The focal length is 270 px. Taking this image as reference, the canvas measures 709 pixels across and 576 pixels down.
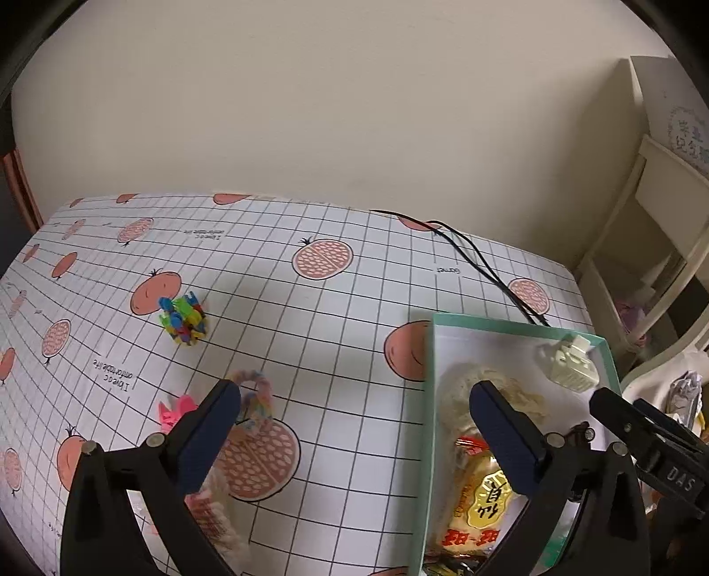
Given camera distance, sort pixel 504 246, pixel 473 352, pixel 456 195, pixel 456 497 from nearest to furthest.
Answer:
1. pixel 456 497
2. pixel 473 352
3. pixel 504 246
4. pixel 456 195

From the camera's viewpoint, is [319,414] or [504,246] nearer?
[319,414]

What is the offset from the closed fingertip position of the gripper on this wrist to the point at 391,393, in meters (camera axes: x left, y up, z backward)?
(-0.030, -0.036, -0.077)

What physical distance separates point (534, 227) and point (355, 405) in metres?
0.422

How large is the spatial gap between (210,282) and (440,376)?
0.247 meters

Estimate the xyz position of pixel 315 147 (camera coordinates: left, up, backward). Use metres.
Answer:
(0.059, 0.244, -0.370)

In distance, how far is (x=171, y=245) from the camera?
0.298 m

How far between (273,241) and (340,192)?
0.175 meters

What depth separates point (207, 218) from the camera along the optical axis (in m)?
0.338

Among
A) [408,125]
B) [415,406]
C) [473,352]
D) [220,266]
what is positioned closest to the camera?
[415,406]

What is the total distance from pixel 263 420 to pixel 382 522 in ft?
0.362

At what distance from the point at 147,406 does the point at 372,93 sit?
0.446m

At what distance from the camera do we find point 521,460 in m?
0.061

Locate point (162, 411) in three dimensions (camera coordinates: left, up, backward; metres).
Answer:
(0.138, -0.078, -0.151)

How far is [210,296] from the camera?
0.252 m

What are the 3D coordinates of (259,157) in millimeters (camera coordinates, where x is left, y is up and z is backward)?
(160, 249, -394)

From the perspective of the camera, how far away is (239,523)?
131 millimetres

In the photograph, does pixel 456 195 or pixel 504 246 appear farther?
pixel 456 195

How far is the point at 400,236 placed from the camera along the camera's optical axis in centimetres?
33.5

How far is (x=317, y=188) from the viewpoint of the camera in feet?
1.397

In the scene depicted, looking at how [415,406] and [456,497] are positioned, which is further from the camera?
[415,406]

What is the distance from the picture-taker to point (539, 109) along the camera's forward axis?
23.9 cm

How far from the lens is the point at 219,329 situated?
0.753ft

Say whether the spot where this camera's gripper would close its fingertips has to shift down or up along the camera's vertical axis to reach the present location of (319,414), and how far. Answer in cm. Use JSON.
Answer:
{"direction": "down", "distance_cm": 4.8}

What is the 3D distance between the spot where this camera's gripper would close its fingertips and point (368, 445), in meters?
0.085

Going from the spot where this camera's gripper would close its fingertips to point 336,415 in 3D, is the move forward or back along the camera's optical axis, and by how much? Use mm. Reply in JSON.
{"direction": "forward", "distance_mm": 62}

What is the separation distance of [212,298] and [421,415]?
0.735ft
